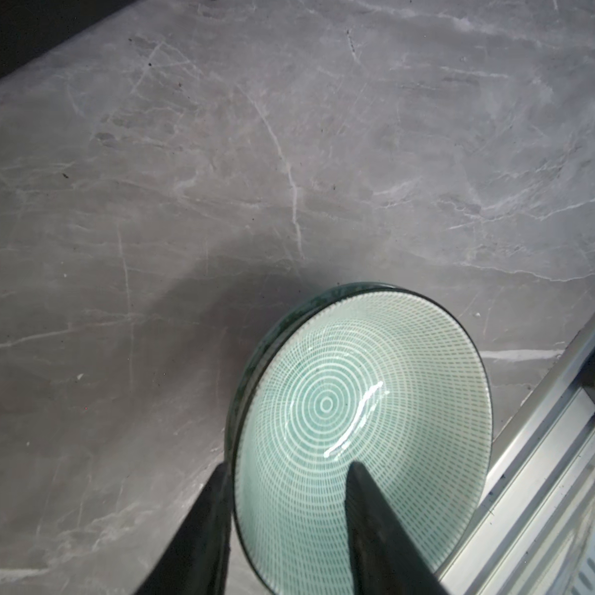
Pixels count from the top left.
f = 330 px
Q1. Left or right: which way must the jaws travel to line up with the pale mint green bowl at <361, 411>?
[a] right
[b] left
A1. a

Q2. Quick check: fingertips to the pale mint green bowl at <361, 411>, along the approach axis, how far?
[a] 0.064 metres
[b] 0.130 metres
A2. a

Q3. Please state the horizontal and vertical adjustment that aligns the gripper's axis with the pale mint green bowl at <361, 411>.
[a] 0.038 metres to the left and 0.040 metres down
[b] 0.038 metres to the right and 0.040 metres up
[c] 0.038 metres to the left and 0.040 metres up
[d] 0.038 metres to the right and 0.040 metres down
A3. d

